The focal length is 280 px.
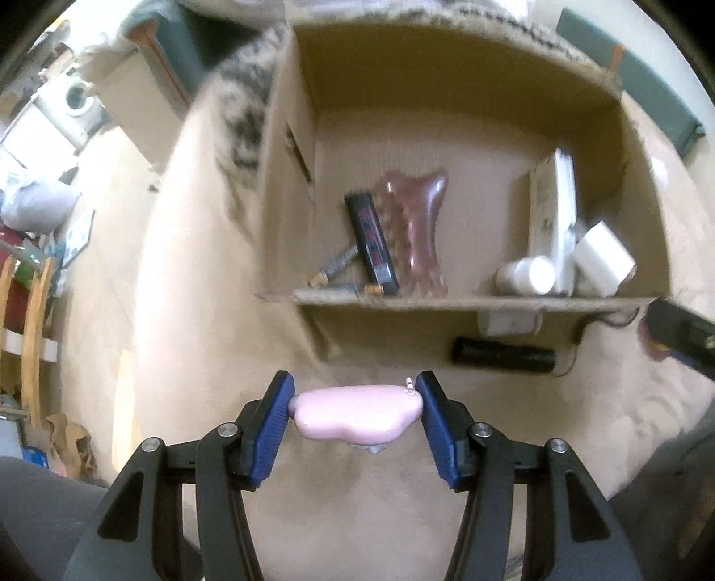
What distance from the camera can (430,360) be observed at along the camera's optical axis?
17.6 centimetres

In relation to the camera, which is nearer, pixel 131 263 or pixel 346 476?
pixel 346 476

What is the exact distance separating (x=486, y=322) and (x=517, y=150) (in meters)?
0.177

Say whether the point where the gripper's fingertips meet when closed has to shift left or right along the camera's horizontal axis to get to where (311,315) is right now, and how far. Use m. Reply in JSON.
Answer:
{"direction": "left", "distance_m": 0.029}

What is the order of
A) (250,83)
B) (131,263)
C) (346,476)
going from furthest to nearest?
(131,263)
(250,83)
(346,476)

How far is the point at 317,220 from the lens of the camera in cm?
20.6

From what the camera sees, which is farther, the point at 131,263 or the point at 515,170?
the point at 131,263

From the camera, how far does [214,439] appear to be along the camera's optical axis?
70 millimetres

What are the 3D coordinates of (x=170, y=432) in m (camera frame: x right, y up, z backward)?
(-0.144, -0.101, -0.164)

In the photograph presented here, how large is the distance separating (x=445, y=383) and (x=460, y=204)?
14.1cm

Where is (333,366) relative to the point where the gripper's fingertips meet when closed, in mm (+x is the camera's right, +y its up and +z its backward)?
(-13, -6, -46)

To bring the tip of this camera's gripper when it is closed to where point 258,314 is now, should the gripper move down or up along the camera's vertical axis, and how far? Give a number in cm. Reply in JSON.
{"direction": "up", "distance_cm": 2.7}

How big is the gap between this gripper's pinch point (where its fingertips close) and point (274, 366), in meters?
0.072

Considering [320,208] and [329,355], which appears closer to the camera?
[329,355]

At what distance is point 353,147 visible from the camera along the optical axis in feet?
0.684

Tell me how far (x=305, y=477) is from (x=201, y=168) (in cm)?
30.5

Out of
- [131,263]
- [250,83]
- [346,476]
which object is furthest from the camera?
[131,263]

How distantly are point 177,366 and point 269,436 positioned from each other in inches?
5.69

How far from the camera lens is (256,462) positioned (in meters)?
0.068

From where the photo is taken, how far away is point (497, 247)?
199 mm

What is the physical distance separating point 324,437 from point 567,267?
19.6 centimetres

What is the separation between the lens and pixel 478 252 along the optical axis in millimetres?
199

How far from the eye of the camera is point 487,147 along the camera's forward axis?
205mm

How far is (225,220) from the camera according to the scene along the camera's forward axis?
213mm

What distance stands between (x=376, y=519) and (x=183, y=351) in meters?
0.187

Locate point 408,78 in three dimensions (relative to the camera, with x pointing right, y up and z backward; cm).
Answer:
(4.8, 20.0, -18.0)

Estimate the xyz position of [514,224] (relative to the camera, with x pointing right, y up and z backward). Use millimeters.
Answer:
(137, 69, -201)
